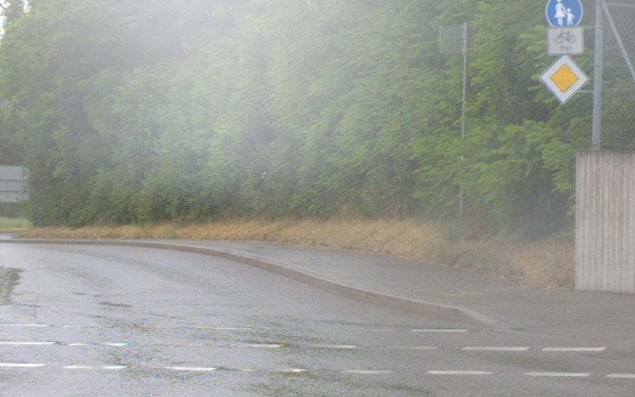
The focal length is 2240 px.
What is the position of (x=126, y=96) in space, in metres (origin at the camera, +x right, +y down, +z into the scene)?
(-6.73, -3.58, 78.94)

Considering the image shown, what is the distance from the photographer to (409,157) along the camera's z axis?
42671 mm

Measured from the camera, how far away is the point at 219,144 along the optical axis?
210 ft

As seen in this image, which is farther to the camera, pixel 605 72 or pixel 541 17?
pixel 541 17

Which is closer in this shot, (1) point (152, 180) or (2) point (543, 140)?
(2) point (543, 140)

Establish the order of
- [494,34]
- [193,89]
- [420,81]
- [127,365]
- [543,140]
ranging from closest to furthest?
1. [127,365]
2. [543,140]
3. [494,34]
4. [420,81]
5. [193,89]

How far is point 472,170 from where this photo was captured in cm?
3407

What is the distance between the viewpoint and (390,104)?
44.5m

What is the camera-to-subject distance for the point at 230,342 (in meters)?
19.2

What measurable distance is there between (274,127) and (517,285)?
3273cm

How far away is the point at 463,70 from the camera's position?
37900mm

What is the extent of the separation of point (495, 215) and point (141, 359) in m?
16.5

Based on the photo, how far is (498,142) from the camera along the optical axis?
31.2 m

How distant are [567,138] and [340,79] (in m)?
21.9

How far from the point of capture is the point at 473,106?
3672 cm

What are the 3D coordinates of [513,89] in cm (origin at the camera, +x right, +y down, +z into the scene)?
(267, -147, 3035)

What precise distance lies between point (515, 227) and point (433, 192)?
22.0 feet

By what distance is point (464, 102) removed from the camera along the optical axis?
121ft

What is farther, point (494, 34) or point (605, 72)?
point (494, 34)

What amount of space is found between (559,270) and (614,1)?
4025 mm

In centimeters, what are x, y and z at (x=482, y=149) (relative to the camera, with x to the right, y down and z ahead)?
(226, -67, 3055)

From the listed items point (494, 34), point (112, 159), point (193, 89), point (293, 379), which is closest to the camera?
point (293, 379)

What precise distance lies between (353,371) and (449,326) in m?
4.42
